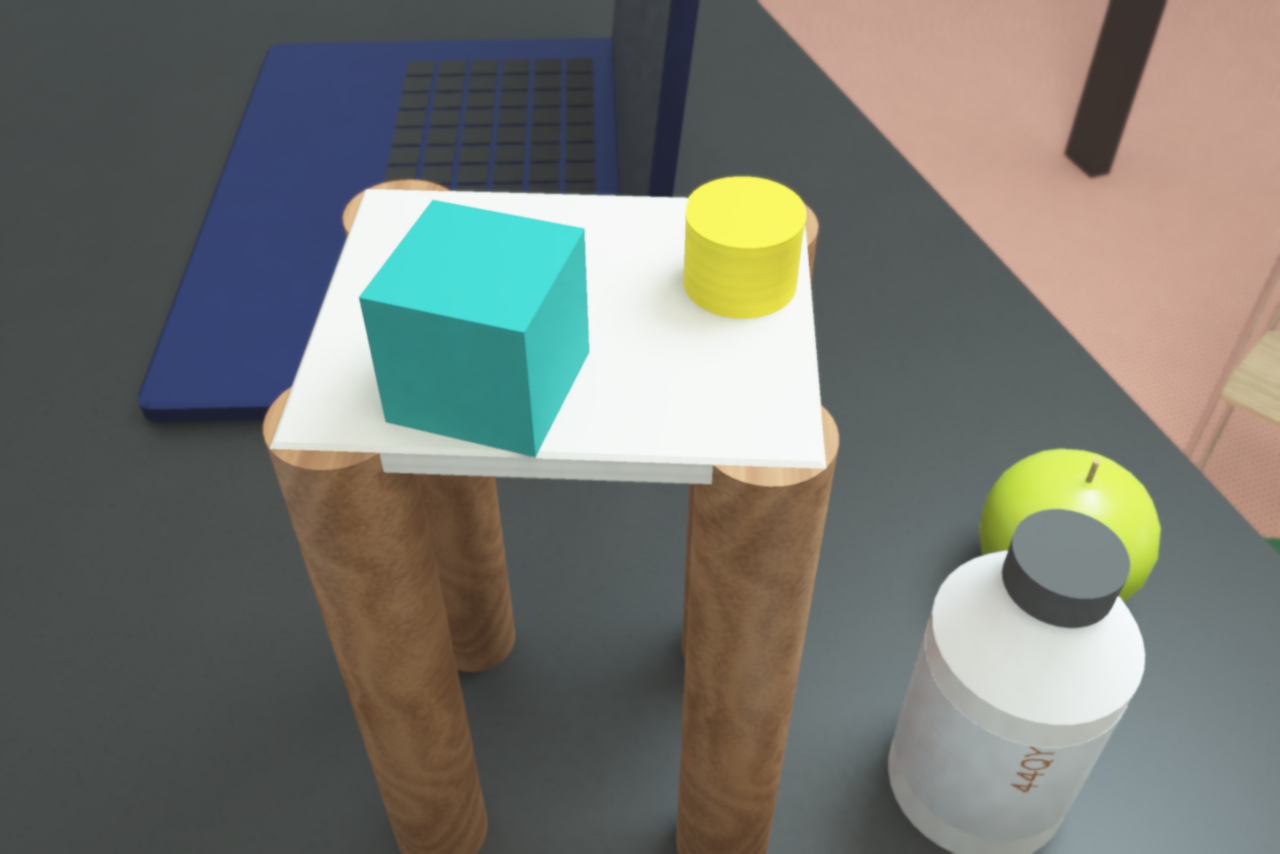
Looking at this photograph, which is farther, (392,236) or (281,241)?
(281,241)

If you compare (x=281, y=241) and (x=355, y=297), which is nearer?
(x=355, y=297)

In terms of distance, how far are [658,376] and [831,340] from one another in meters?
0.308

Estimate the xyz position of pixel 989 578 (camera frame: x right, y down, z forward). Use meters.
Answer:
(0.097, 0.042, 0.325)

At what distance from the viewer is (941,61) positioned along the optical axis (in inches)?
104.02

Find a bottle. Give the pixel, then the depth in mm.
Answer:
(1017, 687), 314 mm

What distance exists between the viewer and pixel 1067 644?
309 mm

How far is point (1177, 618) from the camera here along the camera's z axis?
0.439 meters

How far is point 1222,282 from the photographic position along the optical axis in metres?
2.087

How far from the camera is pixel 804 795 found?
1.276 feet

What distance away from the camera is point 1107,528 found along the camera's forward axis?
0.313 meters

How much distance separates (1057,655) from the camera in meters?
0.310

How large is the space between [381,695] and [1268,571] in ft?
1.137

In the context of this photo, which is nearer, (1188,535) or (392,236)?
(392,236)

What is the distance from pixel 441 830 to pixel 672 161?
0.239 m

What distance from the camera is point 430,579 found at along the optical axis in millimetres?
280

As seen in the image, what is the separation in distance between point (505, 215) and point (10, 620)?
1.016 ft

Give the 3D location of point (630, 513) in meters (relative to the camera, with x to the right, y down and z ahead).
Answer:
(-0.004, 0.035, 0.475)
